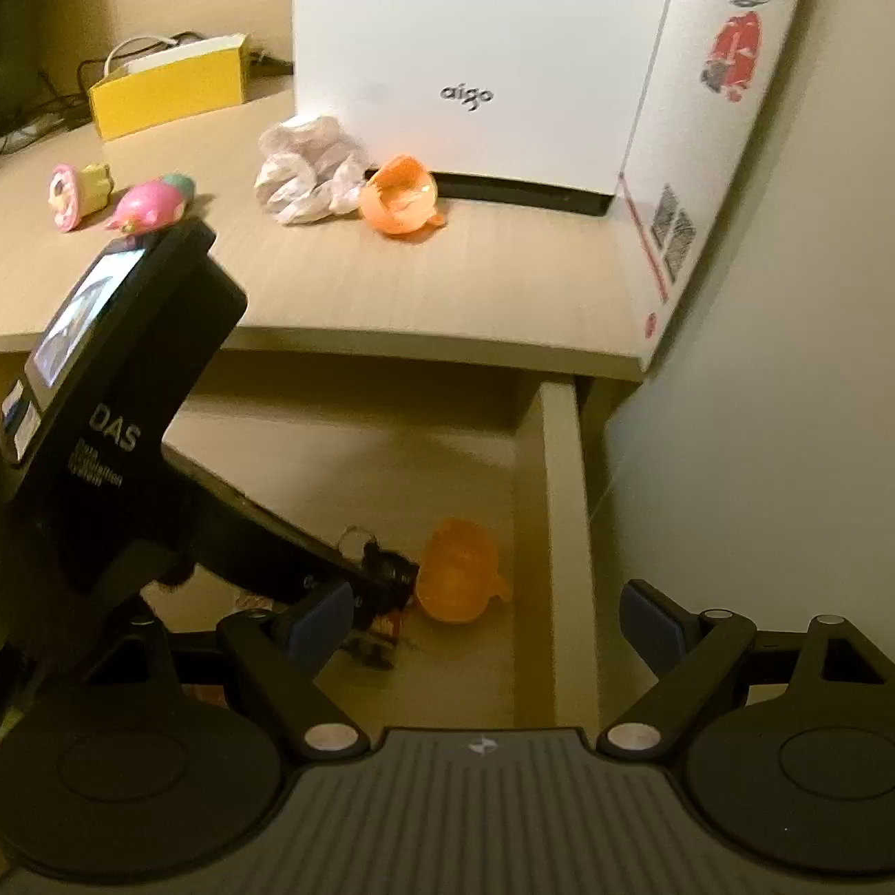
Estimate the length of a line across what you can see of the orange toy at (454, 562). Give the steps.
Actual size ≈ 5.6 cm
Edges: (443, 521), (470, 621)
Size in the image = √((470 − 443)² + (621 − 521)²) = 104 px
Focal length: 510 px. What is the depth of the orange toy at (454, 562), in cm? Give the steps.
Depth = focal length × actual size ÷ size in the image = 510 × 5.6 ÷ 104 = 27.5 cm
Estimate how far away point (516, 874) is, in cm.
3.6
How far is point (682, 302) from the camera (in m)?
0.218
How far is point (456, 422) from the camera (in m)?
0.350
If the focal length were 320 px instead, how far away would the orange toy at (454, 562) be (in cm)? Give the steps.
Depth = focal length × actual size ÷ size in the image = 320 × 5.6 ÷ 104 = 17.2 cm
